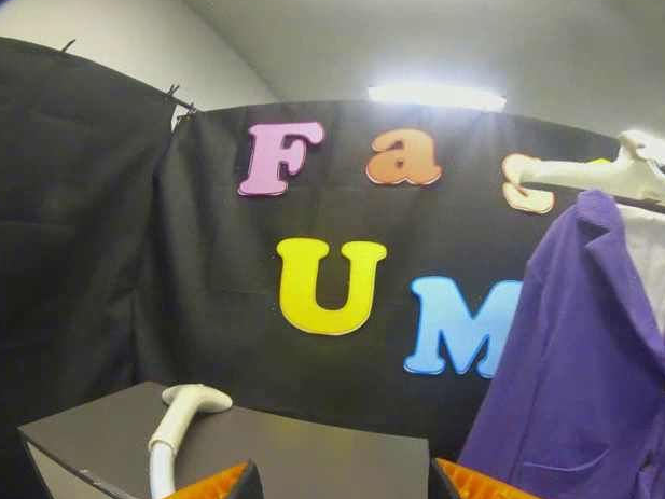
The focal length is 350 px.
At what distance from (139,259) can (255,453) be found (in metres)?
0.952

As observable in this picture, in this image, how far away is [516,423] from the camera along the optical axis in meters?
0.338

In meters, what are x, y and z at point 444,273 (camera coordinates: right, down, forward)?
(0.308, 0.067, 0.940)

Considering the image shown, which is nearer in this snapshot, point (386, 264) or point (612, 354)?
point (612, 354)

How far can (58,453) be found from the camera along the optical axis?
0.274 meters

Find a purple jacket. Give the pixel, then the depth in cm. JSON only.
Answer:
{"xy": [614, 368], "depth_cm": 30.3}

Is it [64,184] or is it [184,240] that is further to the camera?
[184,240]

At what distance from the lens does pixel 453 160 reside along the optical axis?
102.6 centimetres

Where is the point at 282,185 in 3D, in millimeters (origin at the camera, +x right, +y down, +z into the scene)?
(-157, -237, 1112)

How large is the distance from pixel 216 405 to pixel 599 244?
1.971 feet

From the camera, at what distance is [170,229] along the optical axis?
1099mm

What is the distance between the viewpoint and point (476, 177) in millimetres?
987

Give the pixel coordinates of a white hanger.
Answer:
(631, 179)

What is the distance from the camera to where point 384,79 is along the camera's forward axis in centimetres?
271.0

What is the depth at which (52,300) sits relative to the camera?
76.1cm

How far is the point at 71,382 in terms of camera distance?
29.84 inches

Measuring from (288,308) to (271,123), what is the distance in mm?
750

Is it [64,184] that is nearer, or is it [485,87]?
[64,184]

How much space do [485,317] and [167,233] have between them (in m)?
1.028
